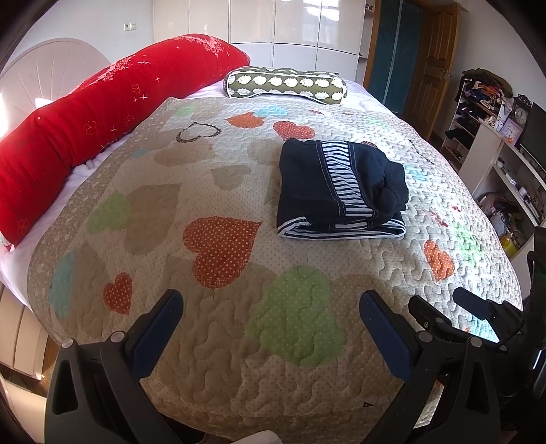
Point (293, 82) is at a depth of 21.4 inches.
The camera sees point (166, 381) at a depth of 5.2 inches.
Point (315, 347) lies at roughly 6.1 inches from the camera.
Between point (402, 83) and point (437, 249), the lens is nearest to point (437, 249).
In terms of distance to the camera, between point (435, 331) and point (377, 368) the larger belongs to point (377, 368).
